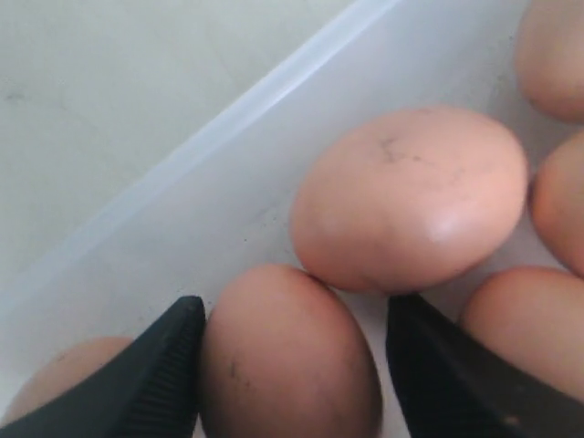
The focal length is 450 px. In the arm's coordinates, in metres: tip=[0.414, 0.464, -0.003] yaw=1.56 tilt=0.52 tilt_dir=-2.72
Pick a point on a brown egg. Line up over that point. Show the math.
Brown egg: at (288, 370)
Where the gripper would land: (296, 328)
Gap right in the picture ≈ 0.005 m
Gap up in the picture ≈ -0.003 m
Picture right, in the arm's axes = (cos(yaw), sin(yaw)) = (cos(1.56), sin(1.56)) = (0.011, 1.000)
Picture up, in the arm's axes = (-sin(yaw), cos(yaw)) = (-1.000, 0.011)
Move = gap right × picture right + gap up × picture up = 0.005 × (0.011, 1.000) + (-0.003) × (-1.000, 0.011) = (0.003, 0.005) m
Target = tip + move = (0.414, 0.464) + (0.003, 0.005) = (0.417, 0.469) m
Distance to move = √(0.003² + 0.005²) = 0.006 m
Lined up before the move (within 0.02 m)? 0.006 < 0.02, so yes
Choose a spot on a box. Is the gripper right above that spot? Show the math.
Box: at (205, 216)
Where the gripper would land: (296, 328)
Gap right in the picture ≈ -0.037 m
Gap up in the picture ≈ 0.032 m
Picture right, in the arm's axes = (cos(yaw), sin(yaw)) = (cos(1.56), sin(1.56)) = (0.011, 1.000)
Picture up, in the arm's axes = (-sin(yaw), cos(yaw)) = (-1.000, 0.011)
Move = gap right × picture right + gap up × picture up = -0.037 × (0.011, 1.000) + 0.032 × (-1.000, 0.011) = (-0.032, -0.037) m
Target = tip + move = (0.414, 0.464) + (-0.032, -0.037) = (0.382, 0.427) m
Distance to move = √((-0.032)² + (-0.037)²) = 0.049 m
Lined up (within 0.02 m)? 0.049 ≥ 0.02, so no
